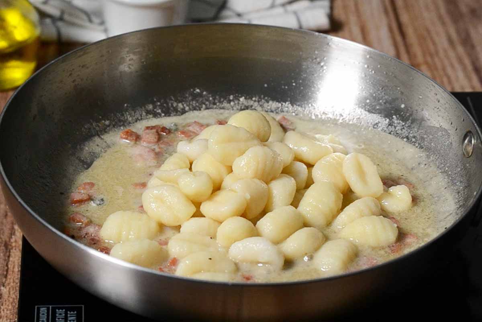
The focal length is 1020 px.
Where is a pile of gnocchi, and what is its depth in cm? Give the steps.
Location: (258, 204)
Edge pixels: (103, 223), (409, 192)
Size in pixels = sqrt((409 - 103)**2 + (223 - 192)**2) = 308 px
Real size ~ 15.9 cm
Depth = focal length * real size / size in pixels = 1020 * 15.9 / 308 = 52.7 cm
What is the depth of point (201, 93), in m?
0.654
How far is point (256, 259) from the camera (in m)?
0.501
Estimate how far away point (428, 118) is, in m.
0.614
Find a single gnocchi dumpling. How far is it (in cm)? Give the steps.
Location: (128, 227)
Edge pixels: (100, 229), (160, 226)
Size in pixels = sqrt((160 - 100)**2 + (229 - 226)**2) = 60 px
Real size ~ 3.1 cm
Depth = focal length * real size / size in pixels = 1020 * 3.1 / 60 = 52.7 cm
